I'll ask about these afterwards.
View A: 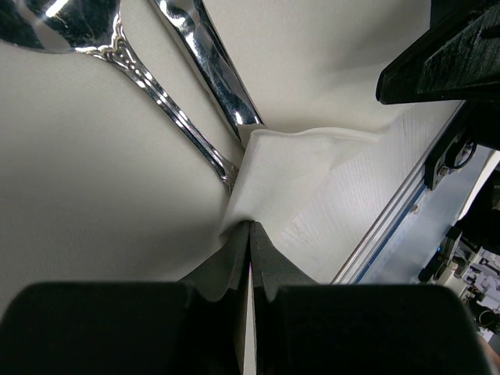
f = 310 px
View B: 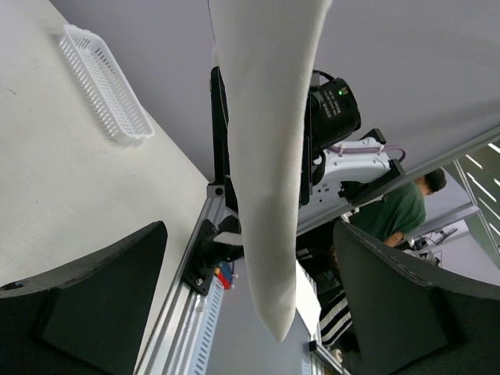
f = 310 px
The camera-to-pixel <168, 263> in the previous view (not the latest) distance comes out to 122 millimetres.
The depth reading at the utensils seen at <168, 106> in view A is 92 millimetres.
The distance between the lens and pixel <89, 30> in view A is 70 millimetres.
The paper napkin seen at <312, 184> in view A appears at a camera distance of 180 millimetres.
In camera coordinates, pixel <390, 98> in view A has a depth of 119 millimetres.
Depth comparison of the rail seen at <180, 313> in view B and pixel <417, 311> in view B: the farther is the rail seen at <180, 313> in view B.
